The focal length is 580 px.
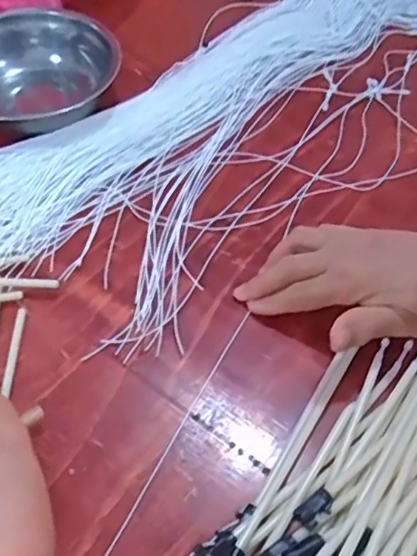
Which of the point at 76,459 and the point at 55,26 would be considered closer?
the point at 76,459

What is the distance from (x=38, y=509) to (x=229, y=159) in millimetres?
353

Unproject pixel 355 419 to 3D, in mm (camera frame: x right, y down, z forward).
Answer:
(96, 93, 377)

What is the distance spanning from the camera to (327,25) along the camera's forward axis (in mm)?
646

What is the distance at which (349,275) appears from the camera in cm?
37.6

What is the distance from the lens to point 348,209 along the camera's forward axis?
1.615 ft

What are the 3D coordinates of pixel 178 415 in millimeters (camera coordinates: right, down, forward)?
(-20, 93, 388)

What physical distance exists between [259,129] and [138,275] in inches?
7.62

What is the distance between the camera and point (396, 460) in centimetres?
34.6

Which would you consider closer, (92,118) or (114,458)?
(114,458)

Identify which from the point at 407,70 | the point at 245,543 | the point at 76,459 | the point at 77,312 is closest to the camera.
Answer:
the point at 245,543

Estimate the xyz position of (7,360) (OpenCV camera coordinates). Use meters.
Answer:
(-0.143, 0.059, 0.409)

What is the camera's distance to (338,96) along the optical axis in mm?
583

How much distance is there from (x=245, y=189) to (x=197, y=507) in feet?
0.912

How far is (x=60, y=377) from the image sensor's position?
40.4cm

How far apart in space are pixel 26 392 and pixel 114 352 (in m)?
0.066

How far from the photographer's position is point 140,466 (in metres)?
0.368

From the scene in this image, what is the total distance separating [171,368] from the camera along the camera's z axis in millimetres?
413

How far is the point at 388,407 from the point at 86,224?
0.893ft

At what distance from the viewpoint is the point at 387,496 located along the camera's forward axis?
0.331 meters

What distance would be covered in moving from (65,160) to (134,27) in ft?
0.720

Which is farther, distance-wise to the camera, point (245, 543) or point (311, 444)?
point (311, 444)

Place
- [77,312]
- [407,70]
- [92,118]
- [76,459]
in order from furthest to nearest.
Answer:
[407,70], [92,118], [77,312], [76,459]
